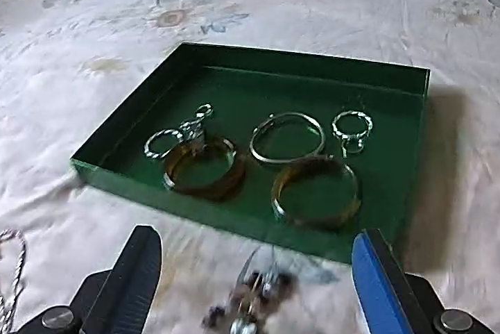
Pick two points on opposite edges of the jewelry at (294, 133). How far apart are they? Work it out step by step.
Real size: about 7.3 cm
Edges: (249, 149), (321, 125)
Size in pixels = sqrt((321 - 249)^2 + (149 - 125)^2) = 76 px
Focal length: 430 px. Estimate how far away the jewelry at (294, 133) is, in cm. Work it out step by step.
Distance = focal length * real size / size in pixels = 430 * 7.3 / 76 = 41.3 cm
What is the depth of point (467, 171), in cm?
33.4
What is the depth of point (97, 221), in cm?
36.0
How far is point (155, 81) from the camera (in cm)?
48.7
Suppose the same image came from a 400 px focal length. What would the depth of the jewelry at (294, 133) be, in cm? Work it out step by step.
Distance = focal length * real size / size in pixels = 400 * 7.3 / 76 = 38.4 cm
